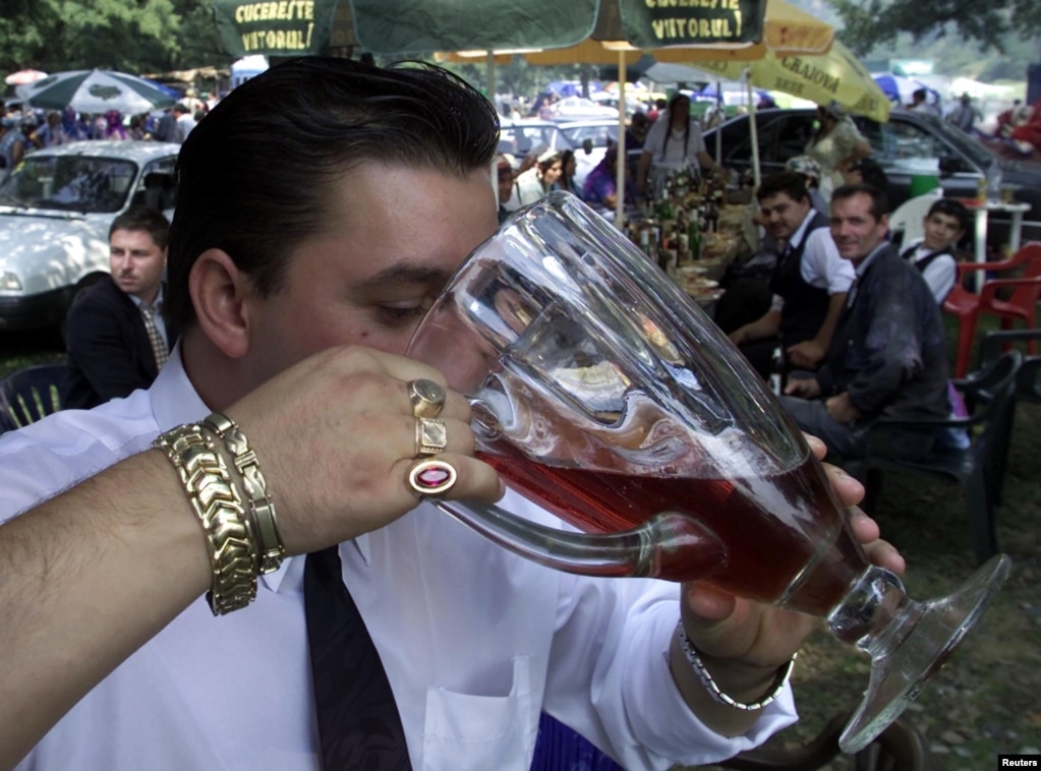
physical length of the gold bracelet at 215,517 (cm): 7.9
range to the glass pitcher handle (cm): 68.1
